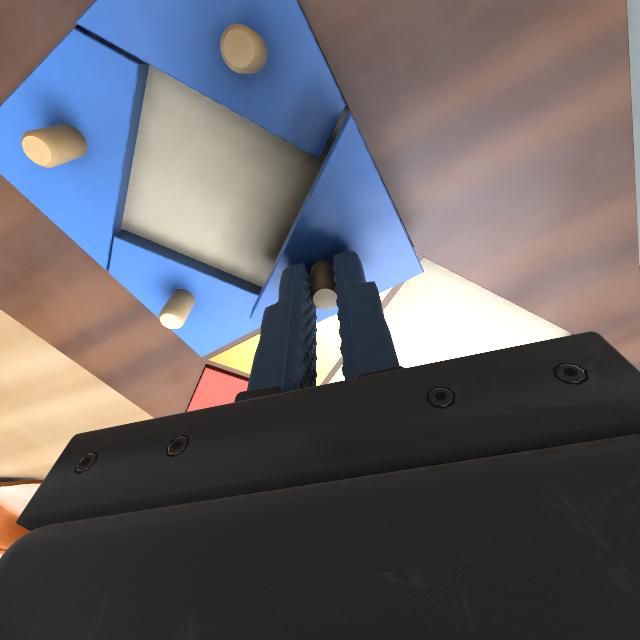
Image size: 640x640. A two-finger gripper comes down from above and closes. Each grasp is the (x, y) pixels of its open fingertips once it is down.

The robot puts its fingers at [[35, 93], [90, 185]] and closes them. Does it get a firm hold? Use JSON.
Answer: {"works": true}

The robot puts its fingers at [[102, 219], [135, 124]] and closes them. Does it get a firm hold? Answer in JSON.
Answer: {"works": false, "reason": "misses"}

